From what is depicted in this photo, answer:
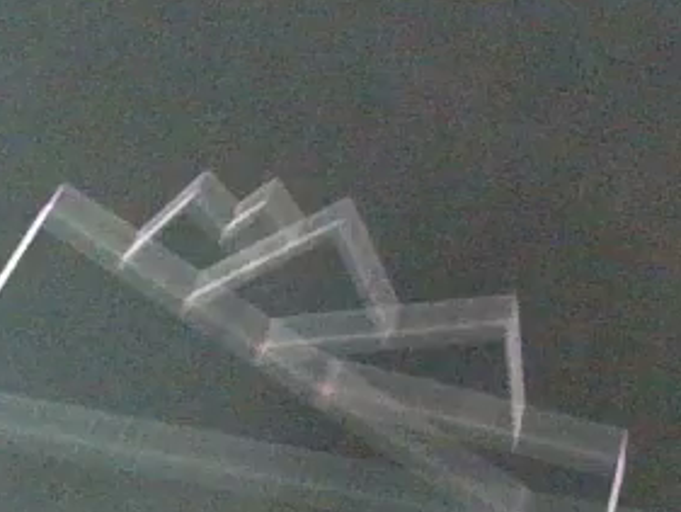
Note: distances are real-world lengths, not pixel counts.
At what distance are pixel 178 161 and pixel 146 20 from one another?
2.2cm

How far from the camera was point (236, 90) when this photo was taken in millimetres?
145

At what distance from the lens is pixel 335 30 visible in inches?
5.77

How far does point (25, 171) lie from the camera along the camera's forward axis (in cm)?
14.4

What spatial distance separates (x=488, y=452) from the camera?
0.136 m

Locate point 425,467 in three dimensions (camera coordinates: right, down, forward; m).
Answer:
(0.012, 0.031, 0.136)

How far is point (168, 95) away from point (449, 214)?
0.148 ft

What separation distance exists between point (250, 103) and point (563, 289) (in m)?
0.054

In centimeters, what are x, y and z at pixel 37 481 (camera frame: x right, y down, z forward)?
(-4.4, 3.3, 13.7)

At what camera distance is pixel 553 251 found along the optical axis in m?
0.141

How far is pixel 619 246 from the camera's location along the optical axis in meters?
0.140

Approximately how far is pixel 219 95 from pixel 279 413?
0.048 m

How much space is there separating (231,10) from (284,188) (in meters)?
0.028

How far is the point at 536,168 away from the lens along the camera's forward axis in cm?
14.3

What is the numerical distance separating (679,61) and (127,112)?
0.273 ft

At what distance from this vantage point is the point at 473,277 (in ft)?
0.460

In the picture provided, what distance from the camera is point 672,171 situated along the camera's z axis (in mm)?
142

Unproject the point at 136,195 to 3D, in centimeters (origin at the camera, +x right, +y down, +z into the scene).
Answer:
(-3.0, -0.9, 14.3)
